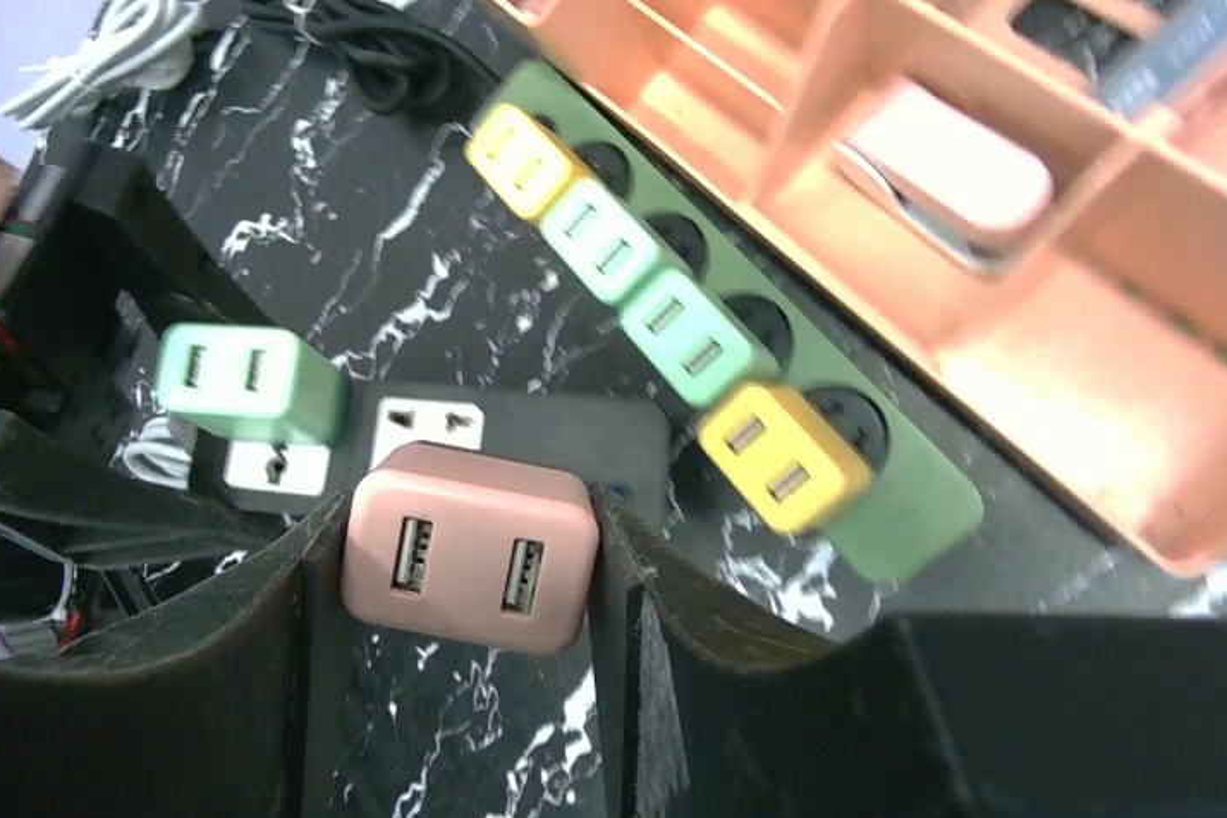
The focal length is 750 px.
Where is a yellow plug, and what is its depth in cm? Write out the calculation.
Location: (794, 468)
Opposite edges: (732, 394), (832, 512)
Apparent span = √((832 - 732)² + (512 - 394)²) = 155 px
Real span ≈ 4.2 cm
Depth = focal length · real span / apparent span = 750 · 4.2 / 155 = 20.3 cm
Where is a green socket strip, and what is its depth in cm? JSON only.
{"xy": [921, 507], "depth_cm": 23.1}
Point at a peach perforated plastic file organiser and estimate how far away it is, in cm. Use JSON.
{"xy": [1078, 335], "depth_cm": 23.5}
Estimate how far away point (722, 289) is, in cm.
26.8
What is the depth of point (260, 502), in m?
0.24
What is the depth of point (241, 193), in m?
0.44
